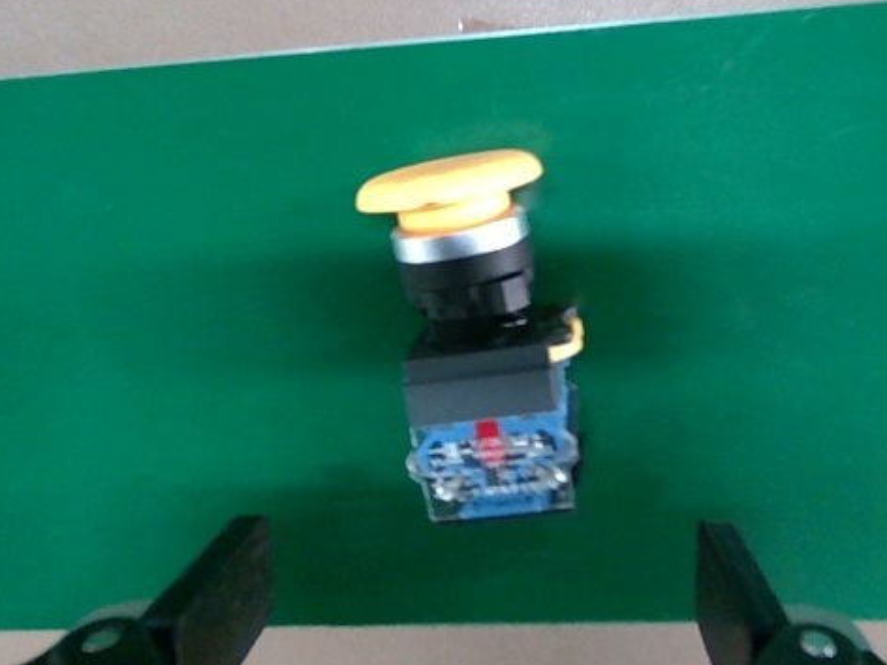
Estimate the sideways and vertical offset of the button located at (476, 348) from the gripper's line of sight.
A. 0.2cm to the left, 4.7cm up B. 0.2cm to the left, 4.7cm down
A. 0.2cm to the left, 4.7cm up

